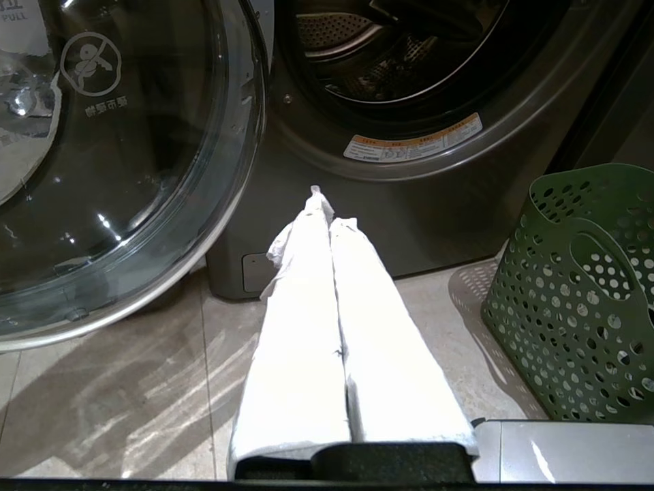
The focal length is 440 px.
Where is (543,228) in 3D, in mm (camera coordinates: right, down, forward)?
(322, -25, 689)

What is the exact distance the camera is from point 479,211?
0.910 metres

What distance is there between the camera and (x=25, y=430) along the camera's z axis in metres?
0.670

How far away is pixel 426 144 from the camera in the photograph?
76.0 centimetres

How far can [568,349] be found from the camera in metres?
0.699

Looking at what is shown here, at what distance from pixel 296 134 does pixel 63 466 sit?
0.626m

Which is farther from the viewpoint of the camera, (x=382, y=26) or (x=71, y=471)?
(x=382, y=26)

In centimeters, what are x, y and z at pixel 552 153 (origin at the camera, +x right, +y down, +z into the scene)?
(42.0, -17.4, 86.6)

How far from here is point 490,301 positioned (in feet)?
2.900

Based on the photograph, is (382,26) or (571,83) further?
(382,26)

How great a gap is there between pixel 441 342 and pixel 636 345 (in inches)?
13.74

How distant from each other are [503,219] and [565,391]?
377 mm

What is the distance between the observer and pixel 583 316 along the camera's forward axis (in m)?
0.652

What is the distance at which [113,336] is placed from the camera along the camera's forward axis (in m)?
0.808

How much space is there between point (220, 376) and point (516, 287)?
54.2 centimetres

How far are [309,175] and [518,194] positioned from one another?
475mm

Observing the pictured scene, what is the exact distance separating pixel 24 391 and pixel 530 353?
34.80 inches

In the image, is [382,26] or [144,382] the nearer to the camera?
[144,382]

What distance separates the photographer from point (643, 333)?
569mm

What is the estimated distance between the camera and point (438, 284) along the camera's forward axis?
3.253 ft

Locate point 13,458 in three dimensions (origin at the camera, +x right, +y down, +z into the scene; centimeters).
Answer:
(-49.3, 33.5, 63.9)
